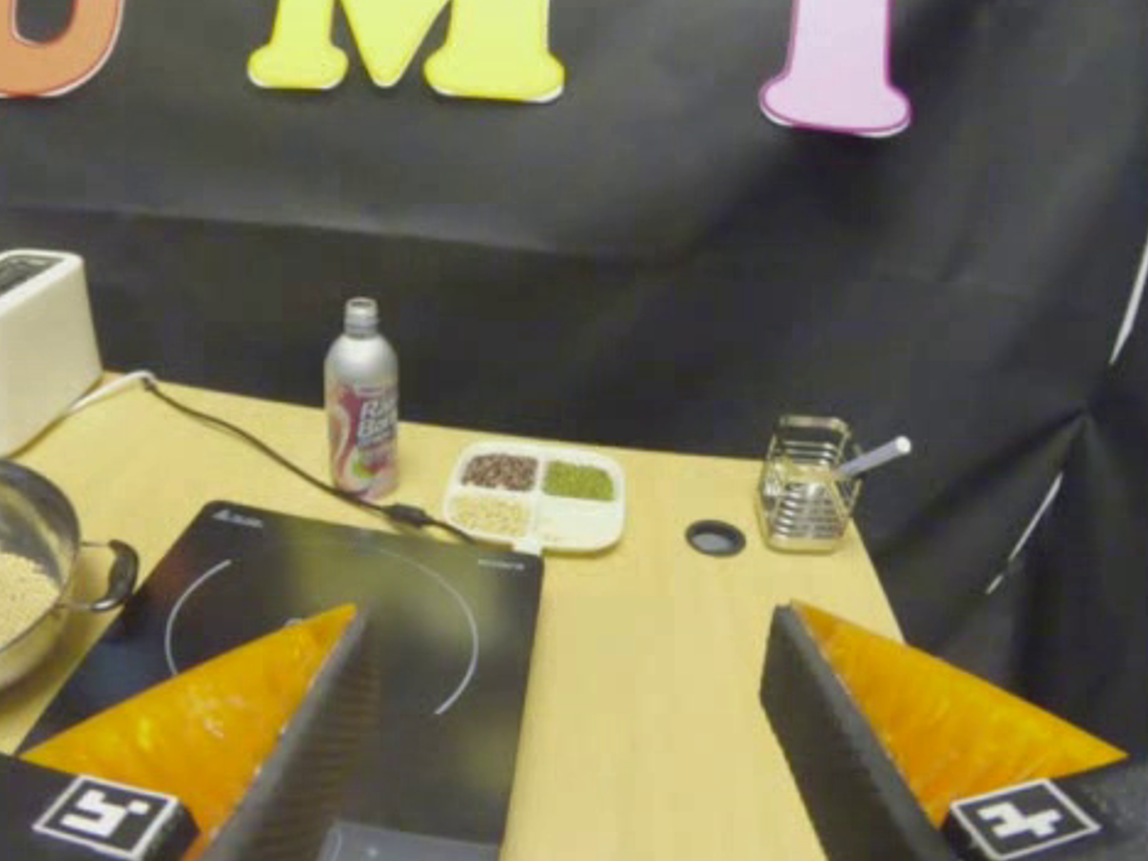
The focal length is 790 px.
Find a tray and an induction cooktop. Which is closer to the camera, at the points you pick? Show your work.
Tray: pixel (496, 506), depth ≈ 68.7 cm
Induction cooktop: pixel (256, 567), depth ≈ 52.6 cm
Comparison: 52.6 < 68.7
Answer: induction cooktop
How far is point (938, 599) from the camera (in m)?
1.022
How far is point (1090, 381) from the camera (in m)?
0.877
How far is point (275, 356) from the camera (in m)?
0.927
